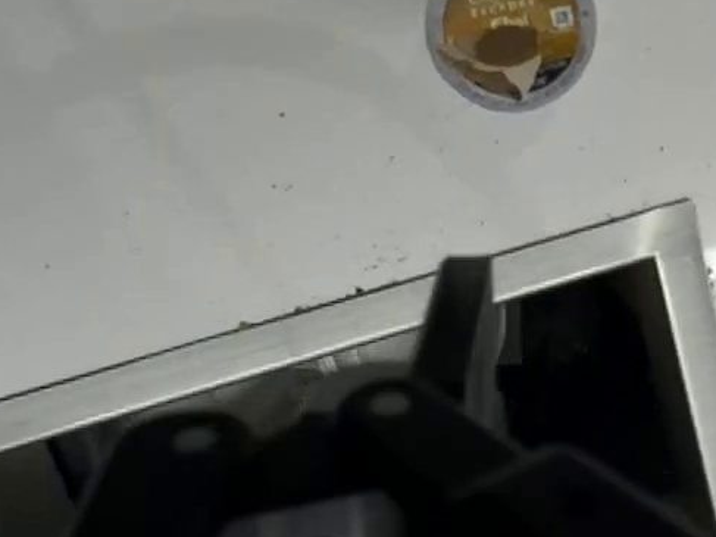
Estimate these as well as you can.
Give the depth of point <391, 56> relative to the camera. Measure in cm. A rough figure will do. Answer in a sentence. Seen from the camera, point <391, 56> lies at a depth of 36 cm.
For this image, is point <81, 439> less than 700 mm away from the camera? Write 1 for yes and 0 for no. 1
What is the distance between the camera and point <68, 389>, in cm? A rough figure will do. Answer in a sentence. In this image, the depth of point <68, 389> is roughly 40 cm.
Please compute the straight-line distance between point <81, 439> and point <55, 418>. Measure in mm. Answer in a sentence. distance from point <81, 439> to point <55, 418> is roughly 21 mm
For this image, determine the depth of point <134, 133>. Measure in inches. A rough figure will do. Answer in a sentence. The distance between the lens and point <134, 133> is 14 in.
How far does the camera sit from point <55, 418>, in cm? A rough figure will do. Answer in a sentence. Point <55, 418> has a depth from the camera of 40 cm.
